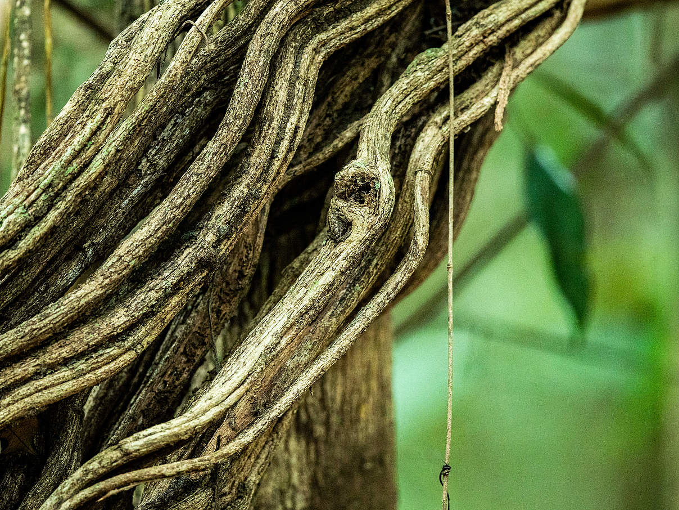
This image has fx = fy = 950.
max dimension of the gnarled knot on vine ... 6.0 cm
